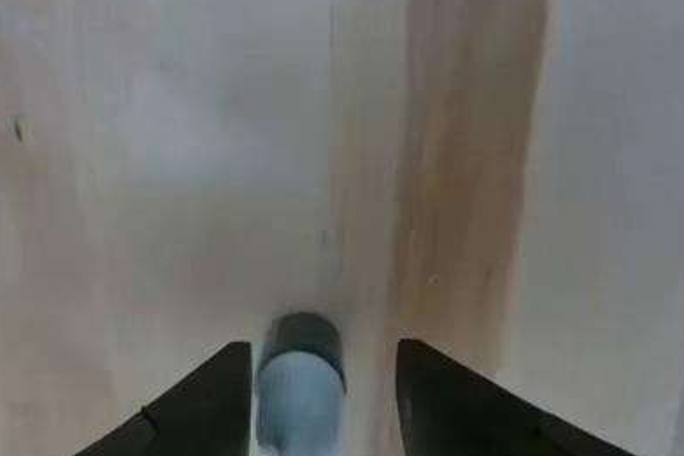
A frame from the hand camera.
1. From the wrist camera's point of view, how high or low is the white cap @ column 300, row 409 relative to the gripper's aim? No need to be exact. Tell me briefly.
Approximately 3 millimetres down.
